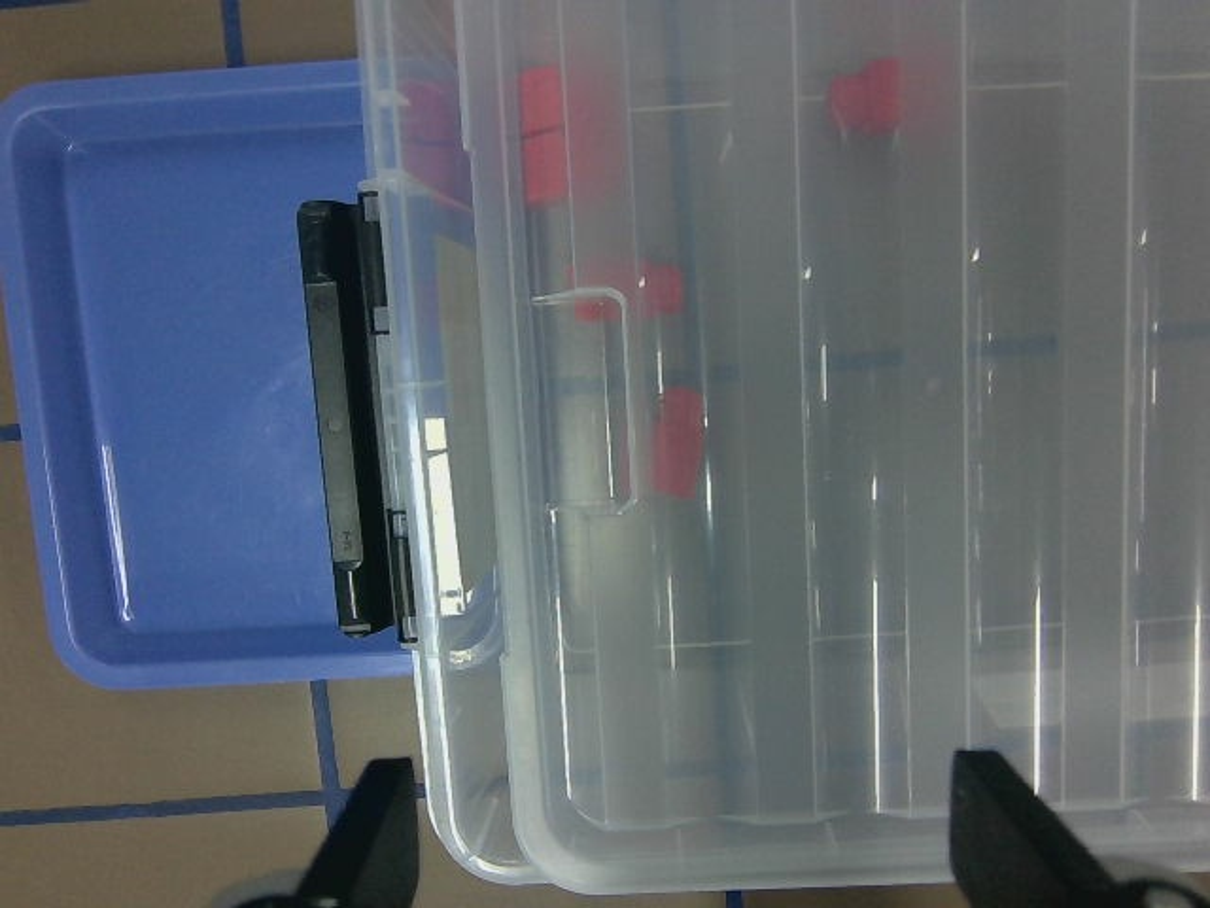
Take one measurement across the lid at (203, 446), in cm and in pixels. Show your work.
Physical span ≈ 33.1 cm
Edge pixels: (171, 75), (224, 681)
Span in pixels = √((224 − 171)² + (681 − 75)²) = 608 px
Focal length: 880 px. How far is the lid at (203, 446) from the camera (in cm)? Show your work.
Depth = focal length × physical span ÷ span in pixels = 880 × 33.1 ÷ 608 = 47.9 cm
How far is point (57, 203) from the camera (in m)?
0.48
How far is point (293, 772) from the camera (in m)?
0.53
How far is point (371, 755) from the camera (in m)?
0.53
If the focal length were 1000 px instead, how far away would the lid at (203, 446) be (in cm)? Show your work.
Depth = focal length × physical span ÷ span in pixels = 1000 × 33.1 ÷ 608 = 54.4 cm
